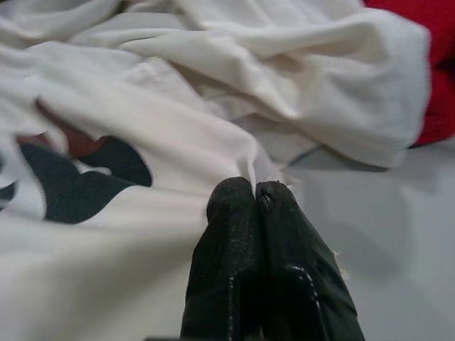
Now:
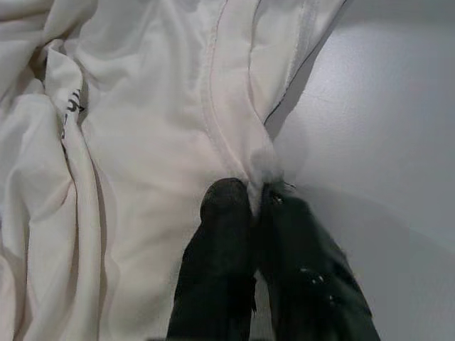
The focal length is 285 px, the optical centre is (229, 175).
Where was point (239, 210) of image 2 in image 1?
on the gripper
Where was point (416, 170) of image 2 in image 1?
out of view
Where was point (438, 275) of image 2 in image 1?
out of view
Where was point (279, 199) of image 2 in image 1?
on the gripper
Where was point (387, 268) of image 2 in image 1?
out of view
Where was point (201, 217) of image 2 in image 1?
on the gripper
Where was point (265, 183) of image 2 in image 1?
on the gripper
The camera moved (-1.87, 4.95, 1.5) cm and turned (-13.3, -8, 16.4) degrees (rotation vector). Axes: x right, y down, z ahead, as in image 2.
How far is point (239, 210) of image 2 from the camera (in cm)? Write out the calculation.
Same point in image 1: it moves with the camera, so can't triangulate
Depth by eye ~ 7.8 cm
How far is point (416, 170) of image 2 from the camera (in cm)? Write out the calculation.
Same point in image 1: out of view, so can't triangulate
Depth by eye ~ 9.4 cm
